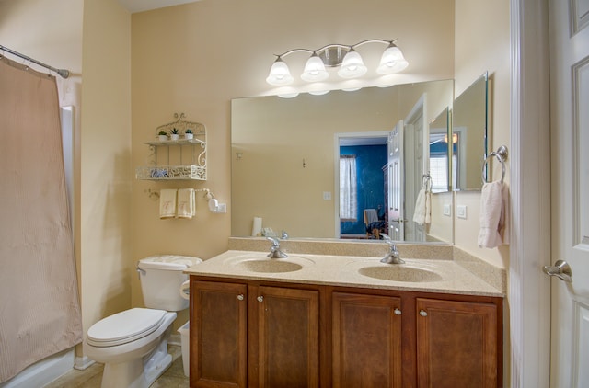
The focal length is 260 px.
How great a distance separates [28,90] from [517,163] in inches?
106

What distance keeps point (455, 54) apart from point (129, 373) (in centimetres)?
285

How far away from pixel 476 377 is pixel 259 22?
252 centimetres

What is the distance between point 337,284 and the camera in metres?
1.32

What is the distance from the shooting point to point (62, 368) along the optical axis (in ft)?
5.92

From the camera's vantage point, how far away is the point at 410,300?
49.2 inches

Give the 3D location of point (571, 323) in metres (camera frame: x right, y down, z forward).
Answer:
(1.01, 0.47, 0.96)

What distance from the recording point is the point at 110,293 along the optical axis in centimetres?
206

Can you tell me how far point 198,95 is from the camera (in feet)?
6.91

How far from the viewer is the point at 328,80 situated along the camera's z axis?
1898 mm

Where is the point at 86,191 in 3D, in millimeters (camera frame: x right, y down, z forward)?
(-1488, -16, 1882)

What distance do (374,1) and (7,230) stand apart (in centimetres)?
272

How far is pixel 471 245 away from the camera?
4.78 feet

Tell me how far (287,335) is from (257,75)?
70.1 inches

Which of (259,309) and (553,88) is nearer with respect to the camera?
(553,88)

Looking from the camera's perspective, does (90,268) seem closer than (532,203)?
No

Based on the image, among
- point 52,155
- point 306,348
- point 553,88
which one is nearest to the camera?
point 553,88

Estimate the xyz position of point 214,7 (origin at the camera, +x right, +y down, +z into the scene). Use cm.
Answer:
(-63, -146, 206)

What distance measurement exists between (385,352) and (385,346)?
0.03 metres

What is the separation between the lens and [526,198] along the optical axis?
41.6 inches

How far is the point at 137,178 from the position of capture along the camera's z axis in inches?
81.4

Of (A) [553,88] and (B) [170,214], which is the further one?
(B) [170,214]

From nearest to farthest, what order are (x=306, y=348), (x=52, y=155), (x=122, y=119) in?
1. (x=306, y=348)
2. (x=52, y=155)
3. (x=122, y=119)
